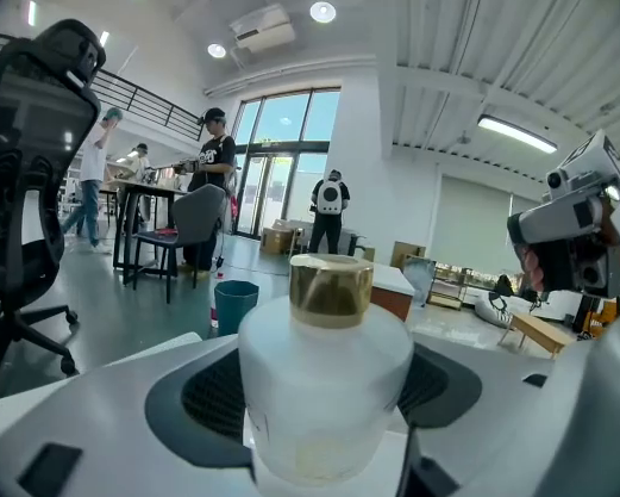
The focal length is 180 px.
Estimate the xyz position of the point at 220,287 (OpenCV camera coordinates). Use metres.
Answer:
(-0.458, 0.201, 0.865)

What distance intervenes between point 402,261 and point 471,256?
1452 mm

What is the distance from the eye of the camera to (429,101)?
1.622 m

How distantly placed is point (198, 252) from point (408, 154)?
148.48 inches

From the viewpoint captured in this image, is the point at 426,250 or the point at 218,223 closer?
the point at 218,223

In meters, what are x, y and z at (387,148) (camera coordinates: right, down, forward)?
(1.392, -1.837, 2.832)

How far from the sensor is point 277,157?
14.489 feet

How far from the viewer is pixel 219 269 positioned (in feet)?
6.389

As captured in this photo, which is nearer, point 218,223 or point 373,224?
point 218,223

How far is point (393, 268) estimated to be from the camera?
121.8cm

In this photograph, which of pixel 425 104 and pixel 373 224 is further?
pixel 373 224

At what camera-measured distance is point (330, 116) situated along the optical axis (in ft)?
12.438

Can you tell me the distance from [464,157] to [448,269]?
2260mm

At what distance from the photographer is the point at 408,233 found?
3.109 meters

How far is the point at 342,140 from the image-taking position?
3.417 metres

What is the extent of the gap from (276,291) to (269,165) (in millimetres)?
3916

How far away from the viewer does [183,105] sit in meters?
3.949
